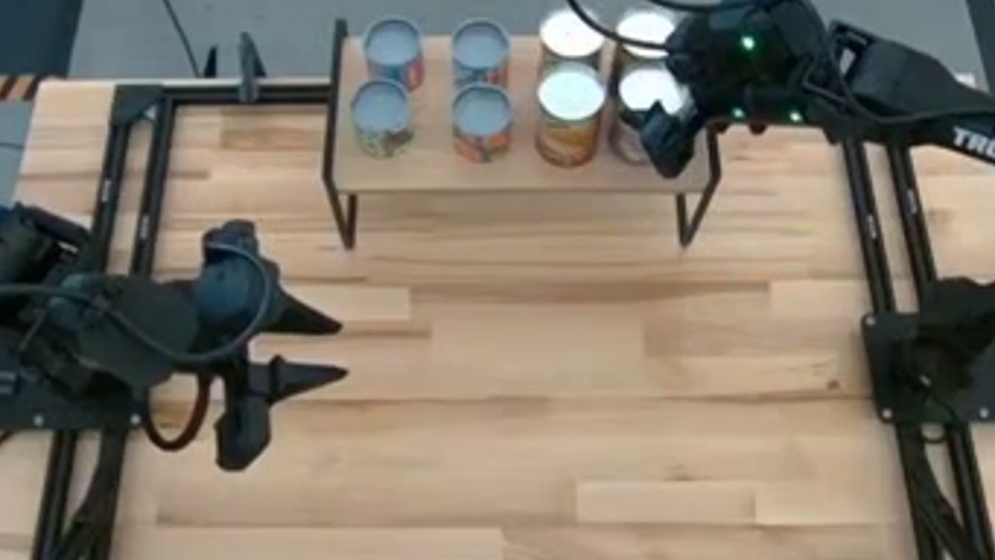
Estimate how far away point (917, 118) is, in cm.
70.1
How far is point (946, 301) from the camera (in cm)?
89.7
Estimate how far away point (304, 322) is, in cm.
71.1
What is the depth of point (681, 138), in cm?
83.1
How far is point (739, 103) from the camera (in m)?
0.811
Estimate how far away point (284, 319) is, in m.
0.706
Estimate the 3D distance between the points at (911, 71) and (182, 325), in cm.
56.7
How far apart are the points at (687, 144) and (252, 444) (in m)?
0.459
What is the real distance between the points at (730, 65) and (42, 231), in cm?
56.1
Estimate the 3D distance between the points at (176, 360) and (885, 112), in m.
0.549
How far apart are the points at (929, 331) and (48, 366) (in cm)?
84.9
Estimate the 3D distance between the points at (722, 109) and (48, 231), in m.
0.552
